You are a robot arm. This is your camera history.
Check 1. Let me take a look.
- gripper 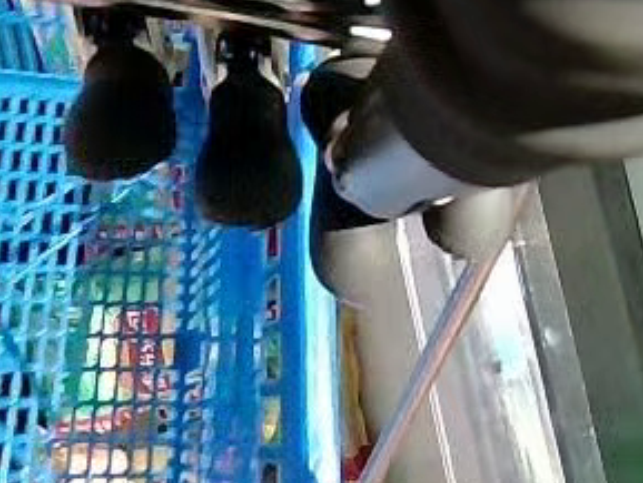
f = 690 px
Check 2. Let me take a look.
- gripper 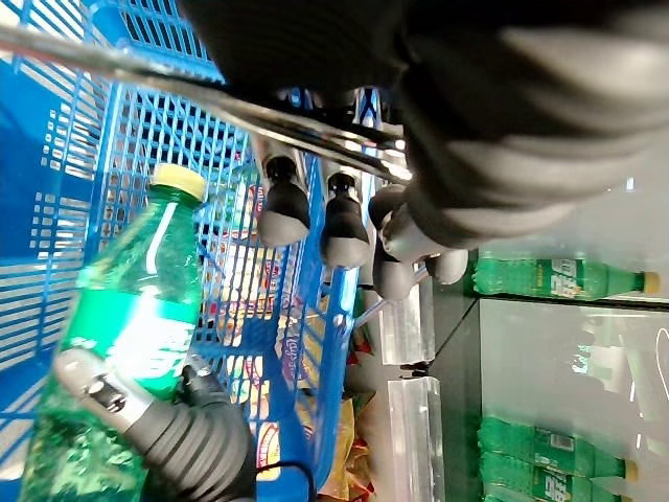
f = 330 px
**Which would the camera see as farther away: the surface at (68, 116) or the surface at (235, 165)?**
the surface at (235, 165)

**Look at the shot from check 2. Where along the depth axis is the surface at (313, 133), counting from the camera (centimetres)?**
~10.2cm

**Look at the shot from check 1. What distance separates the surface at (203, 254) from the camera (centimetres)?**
~40.0cm

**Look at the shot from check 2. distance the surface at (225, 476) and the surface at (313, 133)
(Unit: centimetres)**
~16.9cm

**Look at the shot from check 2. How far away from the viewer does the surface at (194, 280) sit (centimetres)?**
~19.7cm

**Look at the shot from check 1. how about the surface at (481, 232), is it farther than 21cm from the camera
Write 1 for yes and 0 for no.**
0

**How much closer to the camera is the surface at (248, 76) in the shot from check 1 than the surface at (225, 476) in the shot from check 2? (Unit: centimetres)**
2.8cm

